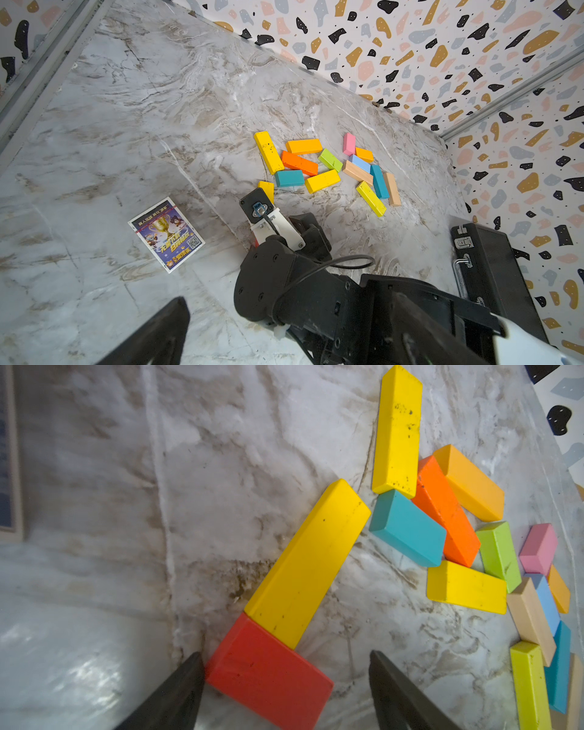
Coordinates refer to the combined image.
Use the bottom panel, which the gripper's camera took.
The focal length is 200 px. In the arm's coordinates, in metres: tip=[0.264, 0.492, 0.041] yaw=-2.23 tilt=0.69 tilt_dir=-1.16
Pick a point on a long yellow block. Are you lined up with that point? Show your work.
Long yellow block: pixel (308, 561)
Spot straight below the gripper: (285, 659)
Offset right in the image ≈ 0.012 m
Offset up in the image ≈ 0.045 m
Image right, in the arm's axes = (cos(yaw), sin(yaw)) = (cos(-2.23), sin(-2.23)) = (-0.612, -0.790)
Image up, in the arm's axes = (-sin(yaw), cos(yaw)) = (0.790, -0.612)
Move = offset right × image right + offset up × image up = 0.012 × (-0.612, -0.790) + 0.045 × (0.790, -0.612) = (0.028, -0.037) m
Goal = tip + move = (0.264, 0.492) + (0.028, -0.037) = (0.292, 0.455) m
Distance to move = √(0.028² + (-0.037)²) = 0.046 m
Lined up (within 0.02 m)? 0.046 ≥ 0.02, so no
